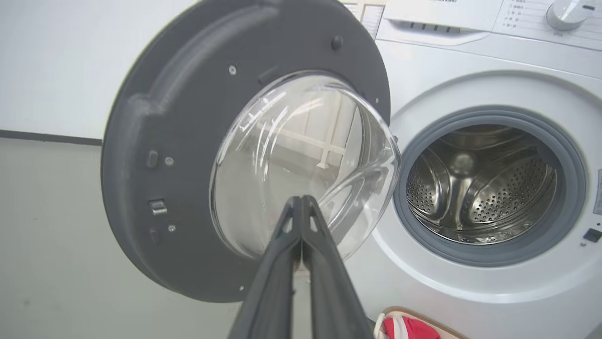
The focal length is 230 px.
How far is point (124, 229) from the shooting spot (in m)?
0.22

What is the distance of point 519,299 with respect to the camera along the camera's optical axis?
471 mm

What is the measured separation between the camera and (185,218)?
0.25m

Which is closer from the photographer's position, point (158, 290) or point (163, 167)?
point (163, 167)

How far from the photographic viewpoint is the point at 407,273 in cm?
58.3

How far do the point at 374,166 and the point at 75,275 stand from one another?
0.89m

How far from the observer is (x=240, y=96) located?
240 millimetres

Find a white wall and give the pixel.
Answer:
(56, 60)

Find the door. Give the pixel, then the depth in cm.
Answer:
(154, 117), 19.6 cm

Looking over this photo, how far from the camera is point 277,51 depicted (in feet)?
0.81

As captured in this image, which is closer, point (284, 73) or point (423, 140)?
point (284, 73)

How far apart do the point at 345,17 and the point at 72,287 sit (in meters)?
0.93

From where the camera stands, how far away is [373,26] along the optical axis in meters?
0.50

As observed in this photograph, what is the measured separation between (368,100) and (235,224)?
0.29 m

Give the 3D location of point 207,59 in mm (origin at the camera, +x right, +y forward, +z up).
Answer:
(-87, 207, 112)

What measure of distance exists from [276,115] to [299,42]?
3.45 inches

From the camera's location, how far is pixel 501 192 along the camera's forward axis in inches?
29.01

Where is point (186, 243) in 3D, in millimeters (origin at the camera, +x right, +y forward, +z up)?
(-134, 264, -73)

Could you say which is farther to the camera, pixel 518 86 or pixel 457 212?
pixel 457 212
